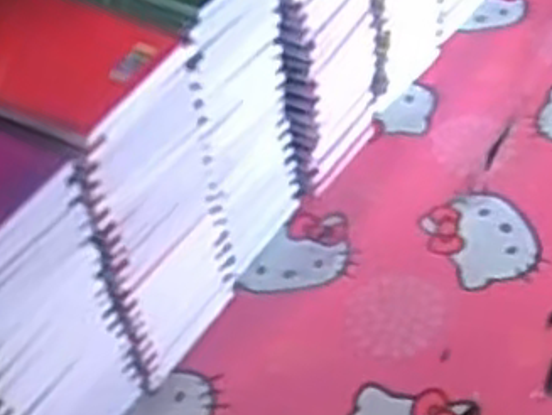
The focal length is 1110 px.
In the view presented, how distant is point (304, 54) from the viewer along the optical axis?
2.356ft

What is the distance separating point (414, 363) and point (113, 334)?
0.625ft

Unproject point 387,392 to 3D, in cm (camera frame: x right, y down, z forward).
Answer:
(6.8, 11.3, 67.8)

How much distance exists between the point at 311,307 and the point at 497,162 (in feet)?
0.60

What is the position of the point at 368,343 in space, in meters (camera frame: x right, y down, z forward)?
(0.059, 0.086, 0.705)

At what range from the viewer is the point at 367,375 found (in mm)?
687

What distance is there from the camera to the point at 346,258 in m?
0.76

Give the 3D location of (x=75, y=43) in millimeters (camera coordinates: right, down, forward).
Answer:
(-104, -86, 581)

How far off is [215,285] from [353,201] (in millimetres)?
129

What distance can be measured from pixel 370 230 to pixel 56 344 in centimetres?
26.4

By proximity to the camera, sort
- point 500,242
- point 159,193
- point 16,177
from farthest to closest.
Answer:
point 500,242 → point 159,193 → point 16,177

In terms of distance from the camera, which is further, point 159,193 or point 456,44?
point 456,44

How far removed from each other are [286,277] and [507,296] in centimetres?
14.7

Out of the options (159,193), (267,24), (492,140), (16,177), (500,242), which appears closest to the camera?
(16,177)

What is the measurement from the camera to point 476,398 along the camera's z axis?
0.67 metres

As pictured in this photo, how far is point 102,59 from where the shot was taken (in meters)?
0.57

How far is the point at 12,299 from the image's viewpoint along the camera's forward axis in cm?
53.2

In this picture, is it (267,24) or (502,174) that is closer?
(267,24)

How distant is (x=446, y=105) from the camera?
0.87 metres

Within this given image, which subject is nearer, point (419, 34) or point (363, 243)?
point (363, 243)

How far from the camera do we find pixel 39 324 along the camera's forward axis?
56.6cm

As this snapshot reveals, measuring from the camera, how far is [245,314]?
73.6 cm

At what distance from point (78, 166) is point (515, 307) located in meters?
0.32
